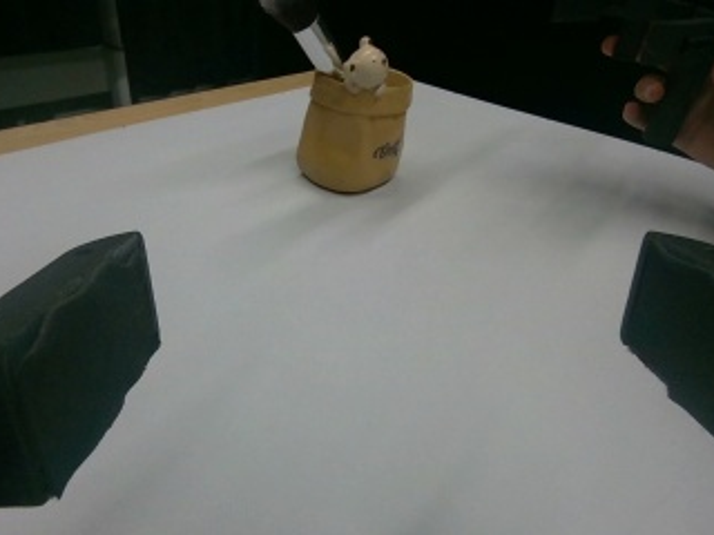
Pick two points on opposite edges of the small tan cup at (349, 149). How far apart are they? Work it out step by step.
True size ≈ 7.2 cm
Edges: (342, 193), (360, 92)
Size in pixels = √((360 − 342)² + (193 − 92)²) = 103 px
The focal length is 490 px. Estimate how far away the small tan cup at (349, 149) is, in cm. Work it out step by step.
Depth = focal length × true size / size in pixels = 490 × 7.2 / 103 = 34.3 cm
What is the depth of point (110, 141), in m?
0.394
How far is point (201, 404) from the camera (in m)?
0.196
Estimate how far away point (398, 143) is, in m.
0.368
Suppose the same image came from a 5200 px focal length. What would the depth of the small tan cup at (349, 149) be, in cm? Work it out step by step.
Depth = focal length × true size / size in pixels = 5200 × 7.2 / 103 = 363.5 cm
